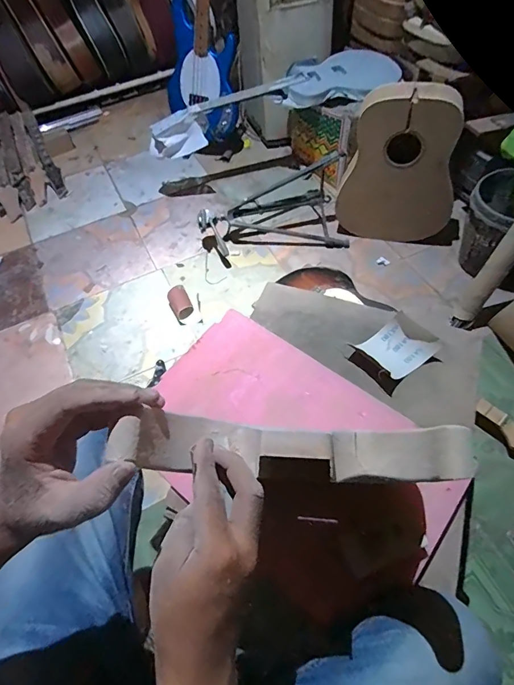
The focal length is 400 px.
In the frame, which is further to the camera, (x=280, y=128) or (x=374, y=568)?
(x=280, y=128)

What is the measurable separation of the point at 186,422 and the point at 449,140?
117.9cm

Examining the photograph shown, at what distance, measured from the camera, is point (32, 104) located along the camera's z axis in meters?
2.072

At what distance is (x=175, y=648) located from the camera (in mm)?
267

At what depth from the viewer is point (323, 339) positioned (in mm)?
791

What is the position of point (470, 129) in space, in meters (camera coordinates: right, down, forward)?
(0.706, -0.706, 1.330)

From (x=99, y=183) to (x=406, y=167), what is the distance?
1272 mm

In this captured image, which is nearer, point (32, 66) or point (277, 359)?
point (277, 359)

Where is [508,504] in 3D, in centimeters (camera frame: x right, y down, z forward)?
(60.3, 39.0, 96.6)

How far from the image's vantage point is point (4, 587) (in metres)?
0.452

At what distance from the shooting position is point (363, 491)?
0.604 meters

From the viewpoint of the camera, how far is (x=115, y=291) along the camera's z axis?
143.6cm

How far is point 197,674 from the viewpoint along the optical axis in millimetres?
260

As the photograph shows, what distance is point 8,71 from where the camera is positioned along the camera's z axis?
1.949 metres

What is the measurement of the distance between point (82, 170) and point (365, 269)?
135.9 centimetres

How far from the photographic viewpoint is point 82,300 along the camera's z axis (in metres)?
1.429

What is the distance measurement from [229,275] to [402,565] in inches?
42.67

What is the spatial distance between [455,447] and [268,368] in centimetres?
49.1

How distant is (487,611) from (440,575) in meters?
0.475

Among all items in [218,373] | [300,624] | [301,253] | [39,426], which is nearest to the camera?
[39,426]

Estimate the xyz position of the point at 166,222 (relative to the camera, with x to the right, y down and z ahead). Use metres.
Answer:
(-0.363, -0.481, 1.608)

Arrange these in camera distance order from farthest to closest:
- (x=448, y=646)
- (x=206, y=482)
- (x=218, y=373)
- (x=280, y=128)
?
1. (x=280, y=128)
2. (x=218, y=373)
3. (x=448, y=646)
4. (x=206, y=482)
